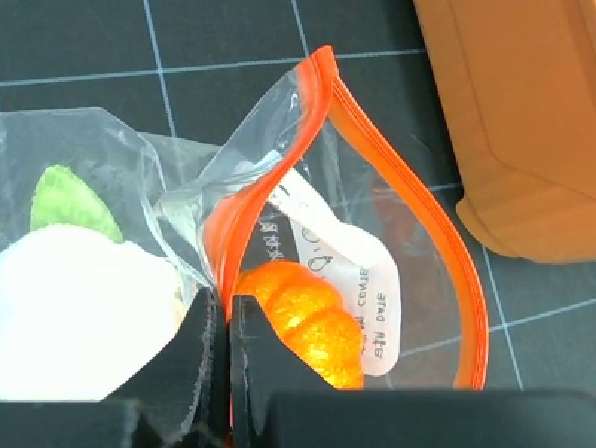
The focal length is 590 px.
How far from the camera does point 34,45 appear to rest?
34.7 centimetres

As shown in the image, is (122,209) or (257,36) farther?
(257,36)

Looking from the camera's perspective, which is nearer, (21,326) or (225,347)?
(225,347)

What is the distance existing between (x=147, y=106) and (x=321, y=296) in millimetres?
207

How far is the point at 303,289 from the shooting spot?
0.720 feet

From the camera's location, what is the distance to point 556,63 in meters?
0.321

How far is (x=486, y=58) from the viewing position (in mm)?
375

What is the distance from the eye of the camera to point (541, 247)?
394 millimetres

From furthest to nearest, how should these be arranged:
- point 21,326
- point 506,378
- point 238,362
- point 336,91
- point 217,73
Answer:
point 506,378 → point 217,73 → point 21,326 → point 336,91 → point 238,362

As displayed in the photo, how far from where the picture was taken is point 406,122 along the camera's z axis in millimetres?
441

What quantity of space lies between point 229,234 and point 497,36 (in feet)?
0.924

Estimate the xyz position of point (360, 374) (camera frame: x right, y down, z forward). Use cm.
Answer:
(2.3, 5.5, 21.7)

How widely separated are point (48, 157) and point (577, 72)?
292 mm

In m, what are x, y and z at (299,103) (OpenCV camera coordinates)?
(0.000, -0.036, 0.177)

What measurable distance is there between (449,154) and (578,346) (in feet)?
0.575

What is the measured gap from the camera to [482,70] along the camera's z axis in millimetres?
380

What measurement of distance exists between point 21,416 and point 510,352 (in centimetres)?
44.1

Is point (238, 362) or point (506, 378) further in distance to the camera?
point (506, 378)

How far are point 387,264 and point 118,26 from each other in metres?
0.258

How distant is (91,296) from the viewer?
0.938ft

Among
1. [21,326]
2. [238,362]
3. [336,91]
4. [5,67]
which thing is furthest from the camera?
[5,67]

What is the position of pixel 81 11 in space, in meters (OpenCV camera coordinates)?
(-0.139, -0.136, 0.364)

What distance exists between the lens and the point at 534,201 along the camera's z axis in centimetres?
36.3
